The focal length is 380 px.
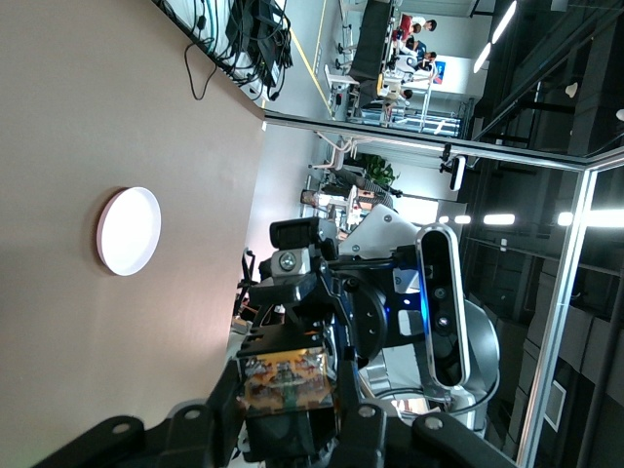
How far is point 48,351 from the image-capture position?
25.86 inches

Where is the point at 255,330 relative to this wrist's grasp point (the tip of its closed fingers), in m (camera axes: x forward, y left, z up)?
(0.002, 0.016, 0.022)

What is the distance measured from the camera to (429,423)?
0.11 m

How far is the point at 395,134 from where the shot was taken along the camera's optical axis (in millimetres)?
1445

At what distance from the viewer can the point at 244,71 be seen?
119.1 centimetres

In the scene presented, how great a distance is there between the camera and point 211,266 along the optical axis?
1.28m

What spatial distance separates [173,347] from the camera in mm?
1112

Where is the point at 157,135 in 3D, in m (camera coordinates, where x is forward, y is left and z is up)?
(0.850, 0.356, 0.233)

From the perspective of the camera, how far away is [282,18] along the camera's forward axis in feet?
3.99

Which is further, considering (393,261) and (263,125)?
(263,125)

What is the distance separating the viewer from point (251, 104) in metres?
1.36

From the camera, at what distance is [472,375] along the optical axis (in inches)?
12.44

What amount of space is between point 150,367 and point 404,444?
1.05m

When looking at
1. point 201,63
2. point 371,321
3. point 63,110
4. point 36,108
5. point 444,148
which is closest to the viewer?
point 371,321

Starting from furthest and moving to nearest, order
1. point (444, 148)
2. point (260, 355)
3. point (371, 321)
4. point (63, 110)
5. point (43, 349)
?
1. point (444, 148)
2. point (43, 349)
3. point (63, 110)
4. point (371, 321)
5. point (260, 355)

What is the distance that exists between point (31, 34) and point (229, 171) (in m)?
0.76

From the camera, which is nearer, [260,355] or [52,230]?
[260,355]

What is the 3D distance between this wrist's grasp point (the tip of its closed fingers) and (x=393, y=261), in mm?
136

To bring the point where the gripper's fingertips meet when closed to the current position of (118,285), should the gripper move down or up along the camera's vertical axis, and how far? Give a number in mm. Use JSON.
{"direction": "down", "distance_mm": 39}

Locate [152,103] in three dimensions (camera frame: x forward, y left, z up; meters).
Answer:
(0.810, 0.351, 0.290)

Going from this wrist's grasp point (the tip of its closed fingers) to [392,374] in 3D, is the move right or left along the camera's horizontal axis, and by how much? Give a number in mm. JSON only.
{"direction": "right", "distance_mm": 68}

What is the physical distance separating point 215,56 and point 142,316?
0.71 metres

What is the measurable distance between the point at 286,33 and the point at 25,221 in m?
1.04

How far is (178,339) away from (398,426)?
114.0cm

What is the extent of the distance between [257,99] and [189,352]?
92.1cm

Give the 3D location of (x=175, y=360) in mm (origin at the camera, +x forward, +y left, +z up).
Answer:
(1142, 422, -370)

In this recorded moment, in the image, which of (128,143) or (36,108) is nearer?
(36,108)
